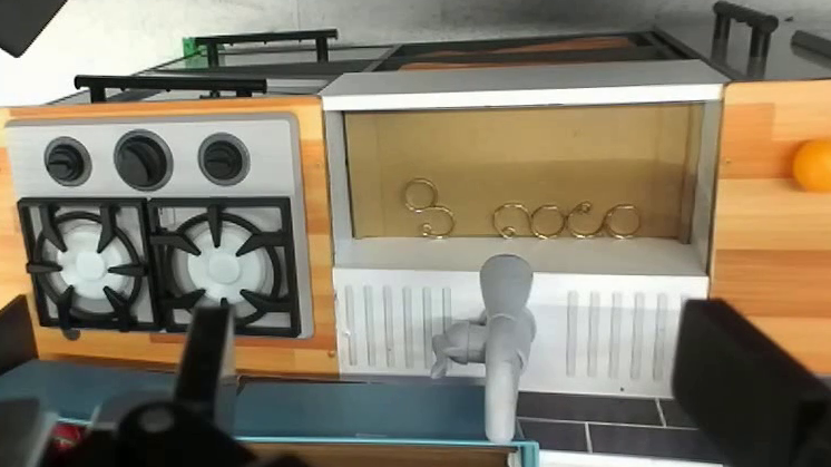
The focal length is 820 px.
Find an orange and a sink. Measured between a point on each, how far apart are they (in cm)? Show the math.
Orange: at (827, 164), depth ≈ 66.3 cm
Sink: at (515, 126), depth ≈ 79.2 cm
Difference across the image ≈ 22.9 cm
Depth difference = 79.2 - 66.3 = 12.9 cm
Straight-line distance = sqrt(difference across the image^2 + depth difference^2) = sqrt(22.9^2 + 12.9^2) = 26.3 cm
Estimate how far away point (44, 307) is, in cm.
91.3
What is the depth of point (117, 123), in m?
0.816
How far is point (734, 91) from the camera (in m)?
0.682
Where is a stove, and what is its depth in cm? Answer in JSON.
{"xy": [155, 223], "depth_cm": 84.0}
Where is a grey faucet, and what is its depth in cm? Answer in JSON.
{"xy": [504, 334], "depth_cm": 72.7}
